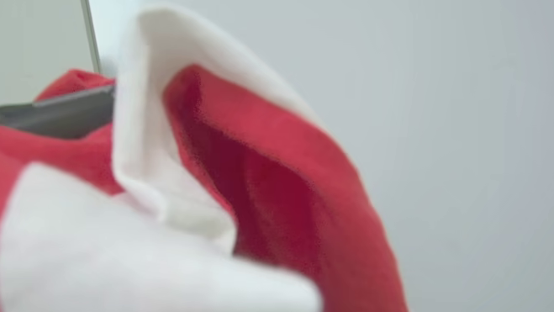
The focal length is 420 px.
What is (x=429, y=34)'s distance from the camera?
0.535m

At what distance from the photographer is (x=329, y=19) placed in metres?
0.594

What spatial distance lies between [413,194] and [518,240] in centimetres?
12.5

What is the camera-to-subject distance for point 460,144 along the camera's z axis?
1.752ft

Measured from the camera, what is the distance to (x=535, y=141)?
1.627ft

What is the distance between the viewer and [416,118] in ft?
1.818

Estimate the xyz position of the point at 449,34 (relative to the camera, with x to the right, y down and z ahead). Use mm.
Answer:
(182, -127, 525)

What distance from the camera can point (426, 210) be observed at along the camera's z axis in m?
0.564

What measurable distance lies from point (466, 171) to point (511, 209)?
65 mm

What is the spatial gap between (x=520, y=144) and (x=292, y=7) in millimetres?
327

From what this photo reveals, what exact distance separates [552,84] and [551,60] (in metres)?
0.024

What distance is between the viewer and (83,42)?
0.616 meters

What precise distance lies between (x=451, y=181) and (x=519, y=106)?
0.102 meters

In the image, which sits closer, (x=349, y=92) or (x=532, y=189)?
(x=532, y=189)

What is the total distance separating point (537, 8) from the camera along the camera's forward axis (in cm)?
48.0

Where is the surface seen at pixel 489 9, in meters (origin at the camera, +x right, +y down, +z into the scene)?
(0.212, -0.145, 0.502)

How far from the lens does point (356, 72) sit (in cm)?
58.4

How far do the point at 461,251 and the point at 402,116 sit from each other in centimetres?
18.5

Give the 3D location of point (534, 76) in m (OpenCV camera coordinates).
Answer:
(0.255, -0.075, 0.489)
